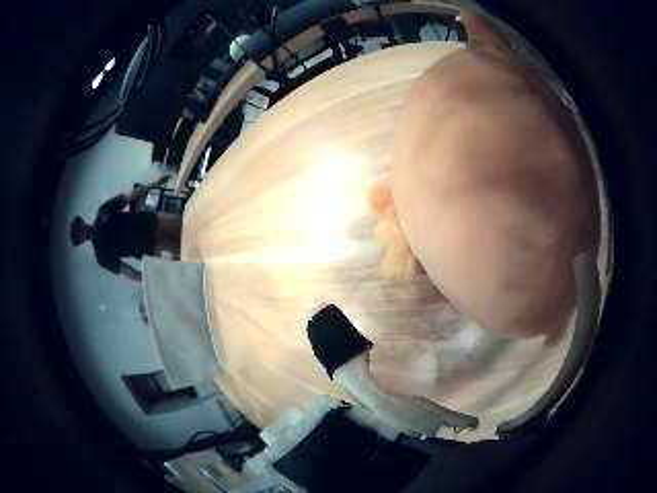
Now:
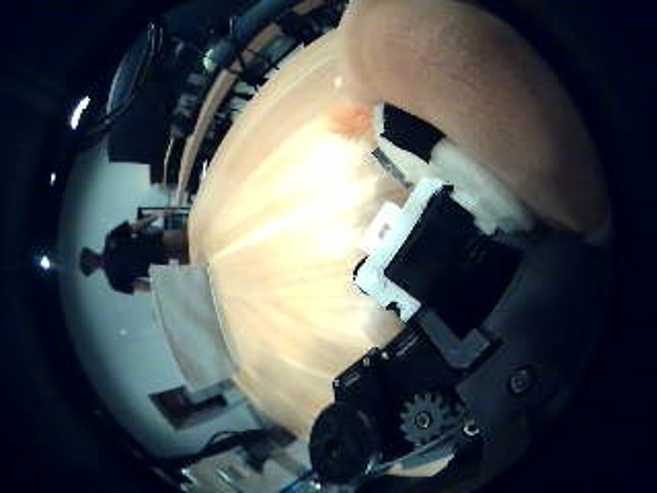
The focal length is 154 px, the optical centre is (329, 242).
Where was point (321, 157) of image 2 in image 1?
[352, 201]
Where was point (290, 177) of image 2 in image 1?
[314, 210]
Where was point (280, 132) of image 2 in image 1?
[307, 156]
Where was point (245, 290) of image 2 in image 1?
[245, 303]
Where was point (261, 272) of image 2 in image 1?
[268, 292]
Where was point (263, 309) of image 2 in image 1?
[264, 325]
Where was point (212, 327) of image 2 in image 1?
[200, 327]
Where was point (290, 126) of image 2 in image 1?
[320, 153]
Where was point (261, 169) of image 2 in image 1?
[281, 189]
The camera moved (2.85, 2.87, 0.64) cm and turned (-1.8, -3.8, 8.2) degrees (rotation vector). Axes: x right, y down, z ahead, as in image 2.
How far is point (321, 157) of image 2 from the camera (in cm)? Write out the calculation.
In image 1: (352, 201)
Lens distortion: too large to triangulate
Depth by eye ≈ 11.6 cm
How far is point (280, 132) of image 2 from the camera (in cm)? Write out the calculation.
In image 1: (307, 156)
Lens distortion: too large to triangulate
Depth by eye ≈ 14.6 cm
